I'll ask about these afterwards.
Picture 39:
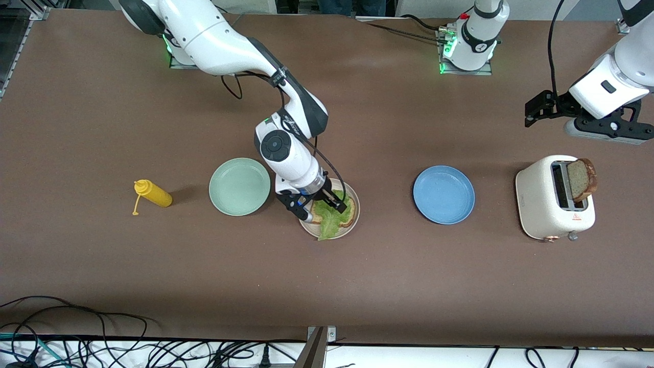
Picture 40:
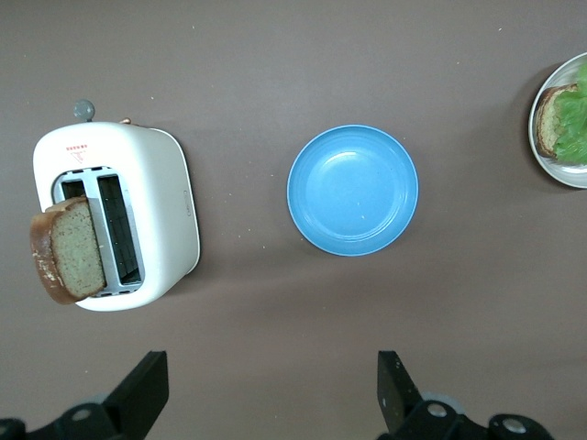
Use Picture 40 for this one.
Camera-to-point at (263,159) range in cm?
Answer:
55.3 cm
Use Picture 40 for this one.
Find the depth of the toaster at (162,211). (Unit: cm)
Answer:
42.8 cm
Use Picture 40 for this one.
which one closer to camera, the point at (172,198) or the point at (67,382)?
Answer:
the point at (172,198)
